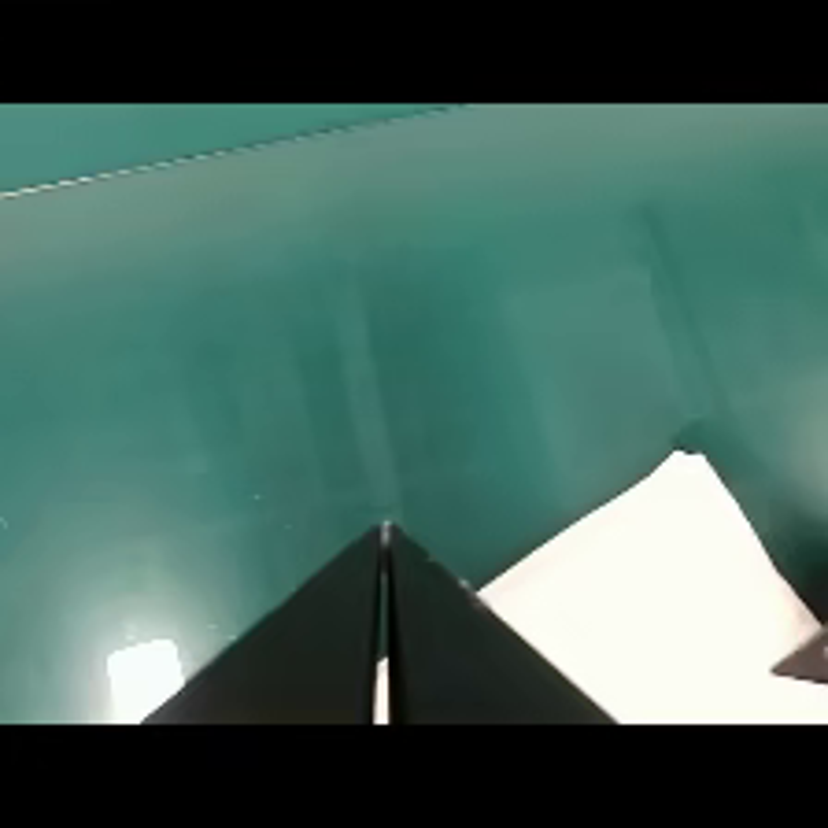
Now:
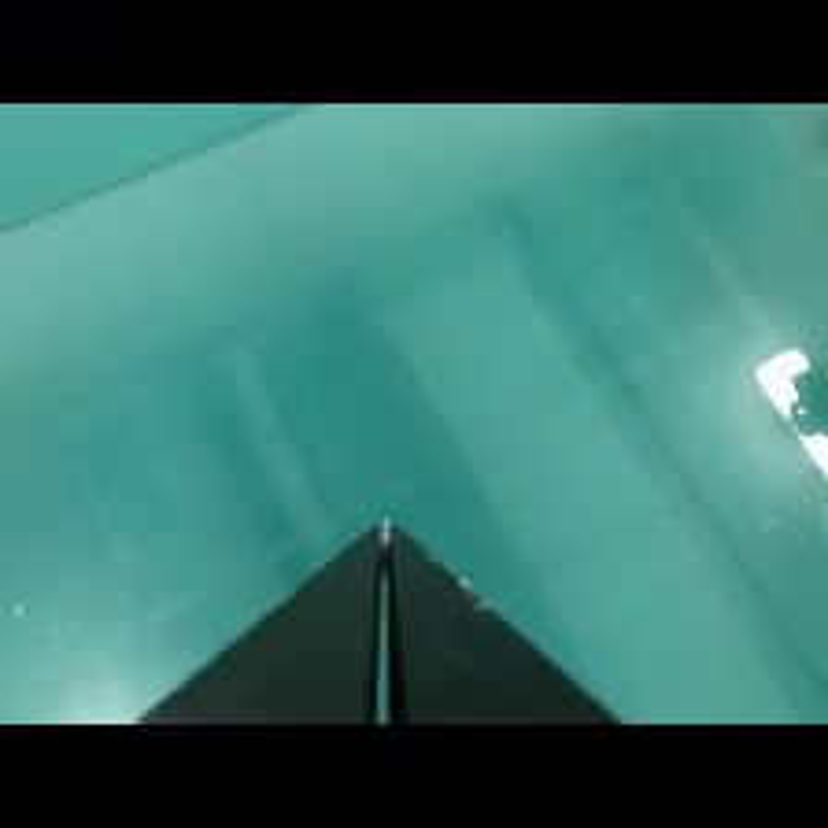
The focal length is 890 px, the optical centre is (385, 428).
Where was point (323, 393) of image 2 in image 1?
[579, 365]
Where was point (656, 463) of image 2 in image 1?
out of view
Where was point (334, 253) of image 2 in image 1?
[611, 229]
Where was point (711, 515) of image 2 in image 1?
out of view
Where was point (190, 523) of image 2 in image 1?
[432, 460]
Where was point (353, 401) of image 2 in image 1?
[607, 379]
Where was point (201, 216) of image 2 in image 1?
[487, 165]
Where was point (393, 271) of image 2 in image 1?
[666, 260]
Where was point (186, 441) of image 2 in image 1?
[440, 382]
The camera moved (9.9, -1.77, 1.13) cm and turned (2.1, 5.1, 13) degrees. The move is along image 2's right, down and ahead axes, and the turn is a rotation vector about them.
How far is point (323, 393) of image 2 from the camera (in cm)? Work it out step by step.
In image 1: (579, 365)
Lens distortion: small
With the camera's turn undone = (579, 365) rotated by (-2.1, -5.1, -13) degrees = (483, 366)
Shift in x = 483 − 323 = 160 px
Pixels from centre = 483 − 385 = 98 px
Depth = (focal length × move right − pixels from centre × move ahead) ÷ shift = (890 × 9.9 − 98 × 1.13) ÷ 160 = (8811 − 110.74) ÷ 160 = 8700.26 ÷ 160 = 54.4 cm
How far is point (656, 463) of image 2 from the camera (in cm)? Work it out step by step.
In image 1: out of view, so can't triangulate
Estimated depth ≈ 53.1 cm
